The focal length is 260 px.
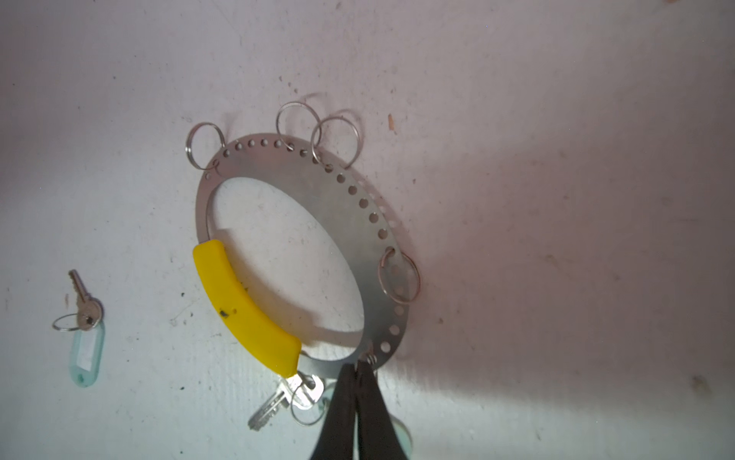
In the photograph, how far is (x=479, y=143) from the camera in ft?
0.366

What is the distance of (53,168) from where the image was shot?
182mm

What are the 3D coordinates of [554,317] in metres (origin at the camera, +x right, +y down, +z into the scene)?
(0.083, 0.034, 0.105)

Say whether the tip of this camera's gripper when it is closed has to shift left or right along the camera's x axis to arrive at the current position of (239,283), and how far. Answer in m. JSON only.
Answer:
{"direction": "left", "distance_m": 0.061}

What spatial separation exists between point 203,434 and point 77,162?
18.8 centimetres

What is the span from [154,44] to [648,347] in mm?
283

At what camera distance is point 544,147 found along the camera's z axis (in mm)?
105

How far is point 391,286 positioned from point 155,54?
190mm

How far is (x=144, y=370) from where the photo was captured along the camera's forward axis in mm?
163

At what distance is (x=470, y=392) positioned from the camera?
11.4 cm

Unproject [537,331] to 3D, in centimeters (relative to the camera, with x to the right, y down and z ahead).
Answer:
(7.8, 4.0, 10.7)

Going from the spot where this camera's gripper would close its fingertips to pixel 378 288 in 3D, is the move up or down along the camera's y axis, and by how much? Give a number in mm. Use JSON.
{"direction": "up", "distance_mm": 24}

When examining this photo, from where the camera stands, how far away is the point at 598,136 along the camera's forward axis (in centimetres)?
10.1

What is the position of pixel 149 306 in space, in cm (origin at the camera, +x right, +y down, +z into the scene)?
(-12.8, 4.6, 16.1)

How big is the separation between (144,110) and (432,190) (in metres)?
0.179

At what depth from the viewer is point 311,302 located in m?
0.133

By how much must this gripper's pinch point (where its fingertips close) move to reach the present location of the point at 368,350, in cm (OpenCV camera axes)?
(0.8, 0.4, 2.9)

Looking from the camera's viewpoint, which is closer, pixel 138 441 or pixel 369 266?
pixel 369 266

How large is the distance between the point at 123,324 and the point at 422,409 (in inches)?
7.43

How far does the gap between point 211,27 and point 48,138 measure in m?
0.149

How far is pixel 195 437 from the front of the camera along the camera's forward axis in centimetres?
15.4

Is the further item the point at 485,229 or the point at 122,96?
the point at 122,96

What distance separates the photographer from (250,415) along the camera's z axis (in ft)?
0.470

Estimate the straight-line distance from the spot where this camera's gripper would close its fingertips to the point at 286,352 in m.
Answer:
0.043
